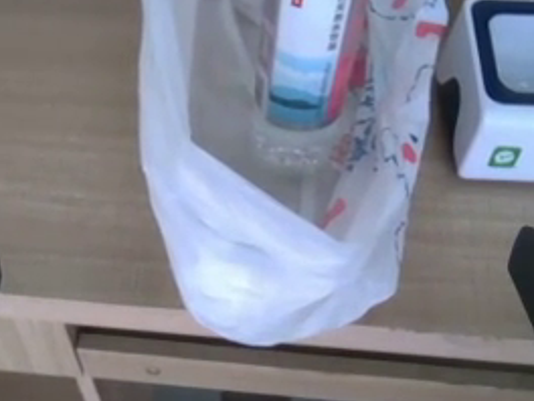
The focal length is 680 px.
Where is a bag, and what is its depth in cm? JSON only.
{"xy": [272, 150], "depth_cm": 41.7}
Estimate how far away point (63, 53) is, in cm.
50.2
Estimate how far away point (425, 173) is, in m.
0.436
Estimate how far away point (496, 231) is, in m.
0.410
